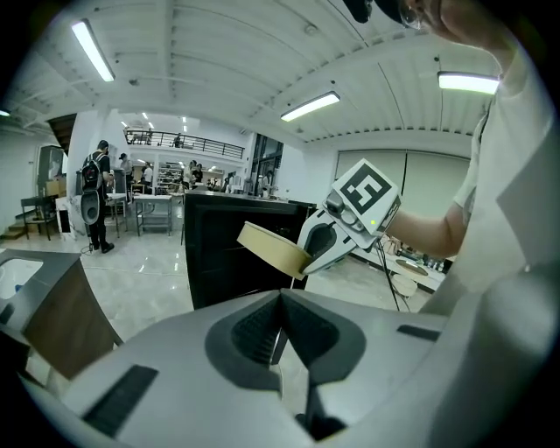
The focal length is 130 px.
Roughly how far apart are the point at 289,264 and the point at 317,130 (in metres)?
3.832

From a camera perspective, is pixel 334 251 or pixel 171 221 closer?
pixel 334 251

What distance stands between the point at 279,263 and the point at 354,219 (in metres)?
0.130

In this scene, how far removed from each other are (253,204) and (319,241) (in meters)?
0.192

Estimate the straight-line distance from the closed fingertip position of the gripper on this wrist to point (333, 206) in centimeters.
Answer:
13.3

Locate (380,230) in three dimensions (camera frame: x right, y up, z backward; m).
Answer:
(0.134, -0.009, -0.153)

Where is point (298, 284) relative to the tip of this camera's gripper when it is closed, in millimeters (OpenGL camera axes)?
(71, -209, -427)

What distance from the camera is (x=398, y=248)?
217.2 cm

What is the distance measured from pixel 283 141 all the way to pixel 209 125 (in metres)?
5.112

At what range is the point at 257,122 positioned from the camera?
2846 millimetres

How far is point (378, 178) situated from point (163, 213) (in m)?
3.476

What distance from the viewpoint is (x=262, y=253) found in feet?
0.709

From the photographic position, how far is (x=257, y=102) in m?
1.953

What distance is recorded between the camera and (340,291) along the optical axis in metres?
1.653

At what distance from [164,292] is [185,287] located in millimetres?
234

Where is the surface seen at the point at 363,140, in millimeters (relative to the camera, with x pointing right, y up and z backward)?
(1968, 1985, -2517)

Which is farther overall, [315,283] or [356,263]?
[356,263]

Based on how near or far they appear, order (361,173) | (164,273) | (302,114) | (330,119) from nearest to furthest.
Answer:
(361,173), (164,273), (302,114), (330,119)

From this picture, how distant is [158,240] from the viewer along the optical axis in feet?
6.736

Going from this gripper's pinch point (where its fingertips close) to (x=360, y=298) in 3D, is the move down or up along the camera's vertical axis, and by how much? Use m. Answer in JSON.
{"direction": "down", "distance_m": 0.980}

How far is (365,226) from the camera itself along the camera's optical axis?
151mm

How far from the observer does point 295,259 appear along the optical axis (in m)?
0.205

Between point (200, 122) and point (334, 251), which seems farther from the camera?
point (200, 122)

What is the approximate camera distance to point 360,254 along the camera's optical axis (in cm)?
273.2

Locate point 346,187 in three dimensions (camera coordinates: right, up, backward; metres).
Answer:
(0.095, 0.053, -0.175)

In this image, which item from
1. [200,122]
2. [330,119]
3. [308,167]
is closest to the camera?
[330,119]

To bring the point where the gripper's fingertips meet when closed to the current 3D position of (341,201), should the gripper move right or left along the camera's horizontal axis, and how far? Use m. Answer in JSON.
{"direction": "right", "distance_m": 0.082}
